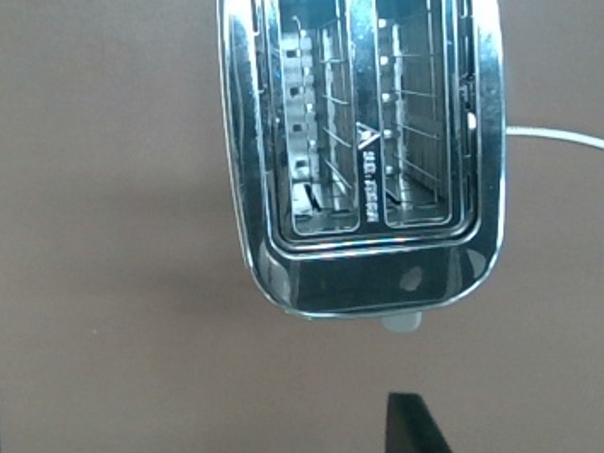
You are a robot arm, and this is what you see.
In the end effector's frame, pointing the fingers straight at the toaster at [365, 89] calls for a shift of 8 centimeters right and 8 centimeters up.
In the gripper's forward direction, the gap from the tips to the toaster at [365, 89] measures 21 centimeters.
